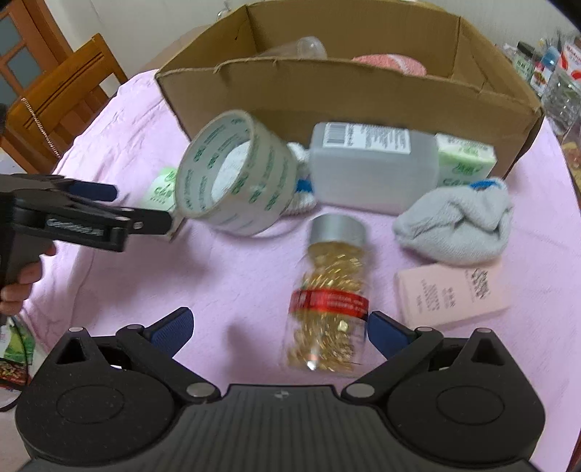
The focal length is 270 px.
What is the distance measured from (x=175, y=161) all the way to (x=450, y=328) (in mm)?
292

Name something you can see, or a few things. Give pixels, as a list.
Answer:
- wooden chair [65, 84]

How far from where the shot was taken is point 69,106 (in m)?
0.518

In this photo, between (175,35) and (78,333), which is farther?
(175,35)

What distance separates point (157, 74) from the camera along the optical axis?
0.540ft

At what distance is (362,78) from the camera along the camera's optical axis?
13.1 centimetres

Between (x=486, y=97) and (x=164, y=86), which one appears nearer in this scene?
(x=486, y=97)

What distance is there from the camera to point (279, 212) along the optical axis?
0.181 meters

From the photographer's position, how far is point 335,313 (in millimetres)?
128

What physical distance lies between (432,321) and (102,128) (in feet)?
1.621

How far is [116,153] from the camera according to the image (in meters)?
0.291

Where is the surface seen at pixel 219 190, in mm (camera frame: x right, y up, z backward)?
(-48, 46, -203)

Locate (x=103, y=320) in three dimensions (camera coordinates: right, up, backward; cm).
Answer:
(-15.8, -6.3, -19.7)

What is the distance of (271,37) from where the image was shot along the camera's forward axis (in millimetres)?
289

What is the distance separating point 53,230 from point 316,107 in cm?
17.6

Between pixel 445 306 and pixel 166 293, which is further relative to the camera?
pixel 166 293

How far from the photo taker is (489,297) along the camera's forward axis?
0.128 m

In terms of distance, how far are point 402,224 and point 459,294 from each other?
0.183 ft
